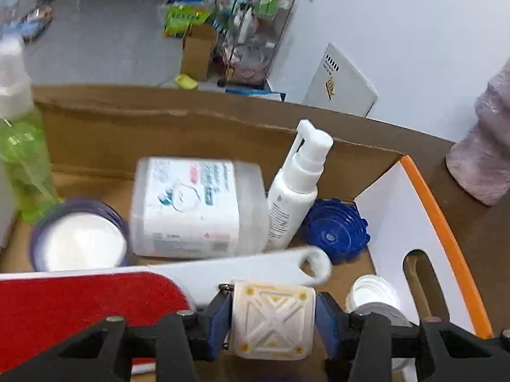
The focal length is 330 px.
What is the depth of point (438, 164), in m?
0.434
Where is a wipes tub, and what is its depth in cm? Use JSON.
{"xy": [194, 207], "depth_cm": 18.5}
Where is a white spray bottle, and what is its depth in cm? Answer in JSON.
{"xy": [299, 186], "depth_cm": 19.4}
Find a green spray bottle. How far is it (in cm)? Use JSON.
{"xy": [23, 151], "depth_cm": 13.8}
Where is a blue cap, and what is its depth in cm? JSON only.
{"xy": [336, 229], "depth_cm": 24.6}
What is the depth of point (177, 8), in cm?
196.4
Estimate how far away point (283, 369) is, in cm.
18.2
